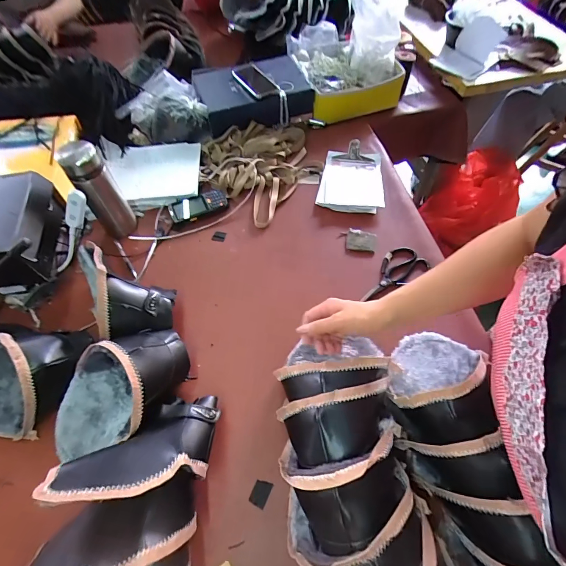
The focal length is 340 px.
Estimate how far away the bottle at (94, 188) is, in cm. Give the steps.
Edge pixels: (68, 142), (132, 234)
True span: about 26.0 cm
Span in the image = sqrt((132 - 68)^2 + (234 - 142)^2) = 112 px
Distance from the camera = focal length * true span / span in the image = 340 * 26.0 / 112 = 78.9 cm
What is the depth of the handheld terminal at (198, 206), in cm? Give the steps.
Edge pixels: (170, 216), (226, 196)
True span: about 15.5 cm
Span in the image = sqrt((226 - 170)^2 + (216 - 196)^2) = 59 px
Distance from the camera = focal length * true span / span in the image = 340 * 15.5 / 59 = 89.3 cm
